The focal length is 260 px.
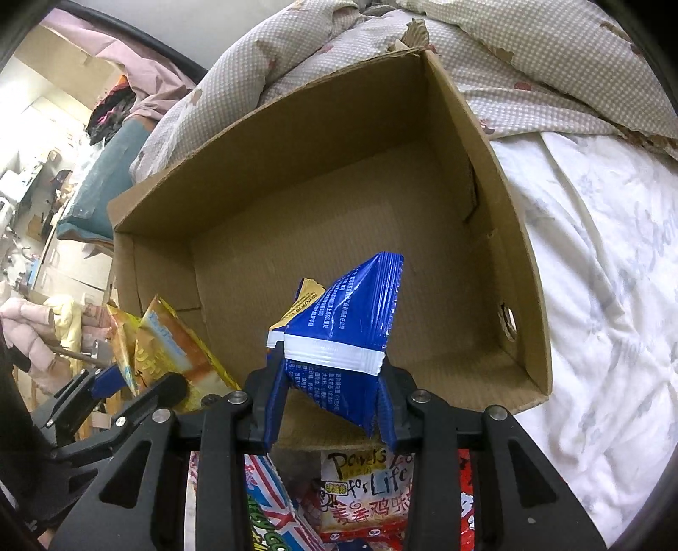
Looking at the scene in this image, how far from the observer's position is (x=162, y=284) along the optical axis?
222 millimetres

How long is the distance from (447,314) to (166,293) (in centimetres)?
25.2

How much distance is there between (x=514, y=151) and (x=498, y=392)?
21.7 centimetres

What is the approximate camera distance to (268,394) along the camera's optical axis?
0.259 feet

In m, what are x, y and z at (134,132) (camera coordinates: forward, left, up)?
(0.509, 0.568, 0.438)

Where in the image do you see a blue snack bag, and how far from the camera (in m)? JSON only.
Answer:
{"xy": [348, 314], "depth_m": 0.098}

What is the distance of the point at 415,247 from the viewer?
0.614 feet

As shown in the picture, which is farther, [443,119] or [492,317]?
[492,317]

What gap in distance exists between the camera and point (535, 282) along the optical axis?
0.255ft

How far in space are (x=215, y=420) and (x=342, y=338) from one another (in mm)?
53

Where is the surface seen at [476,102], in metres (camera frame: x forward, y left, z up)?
(0.210, -0.170, 0.205)

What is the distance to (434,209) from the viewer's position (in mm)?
181

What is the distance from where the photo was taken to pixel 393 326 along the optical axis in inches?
7.44

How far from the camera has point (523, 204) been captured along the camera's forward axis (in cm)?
16.0

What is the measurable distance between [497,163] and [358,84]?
0.282 feet

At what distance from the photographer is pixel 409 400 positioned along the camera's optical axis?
2.96 inches

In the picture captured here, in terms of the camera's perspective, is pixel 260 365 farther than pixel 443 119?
Yes

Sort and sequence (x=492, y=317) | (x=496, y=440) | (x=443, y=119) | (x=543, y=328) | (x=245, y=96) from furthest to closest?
(x=245, y=96)
(x=492, y=317)
(x=443, y=119)
(x=543, y=328)
(x=496, y=440)
